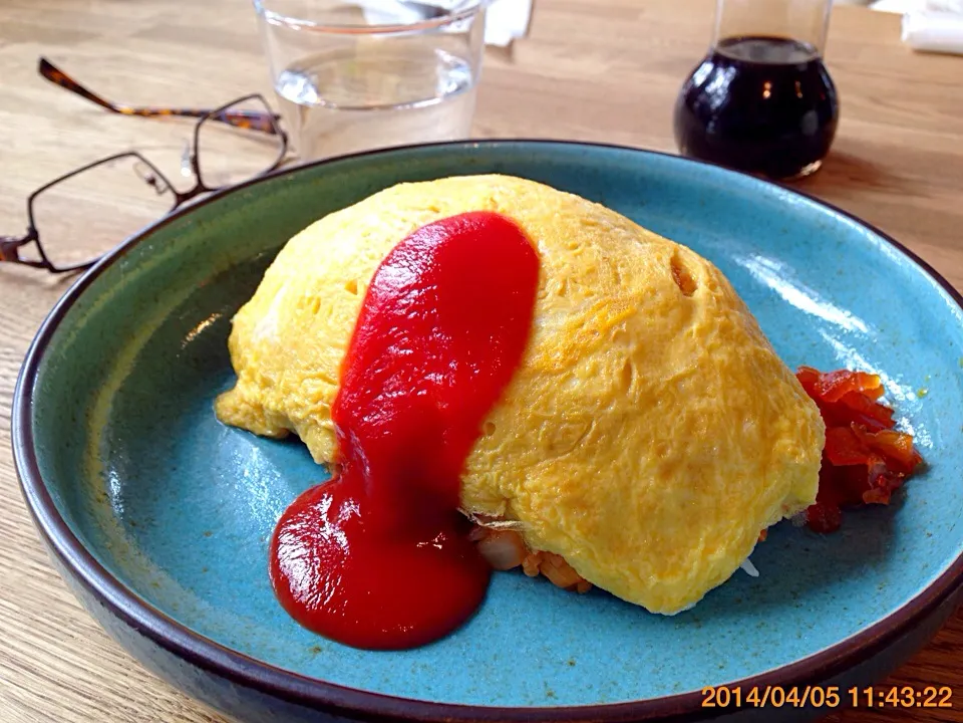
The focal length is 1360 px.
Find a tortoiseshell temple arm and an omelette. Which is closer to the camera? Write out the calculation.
Tortoiseshell temple arm: pixel (157, 111), depth ~ 66.5 cm
Omelette: pixel (582, 401), depth ~ 38.0 cm
Depths: 38.0 < 66.5
Closer to the camera: omelette
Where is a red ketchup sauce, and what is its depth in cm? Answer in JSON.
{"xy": [411, 441], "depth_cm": 38.6}
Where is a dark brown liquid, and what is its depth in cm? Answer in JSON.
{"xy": [757, 107], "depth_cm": 57.3}
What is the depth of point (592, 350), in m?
0.39
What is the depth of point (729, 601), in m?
0.38
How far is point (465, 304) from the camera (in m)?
0.39
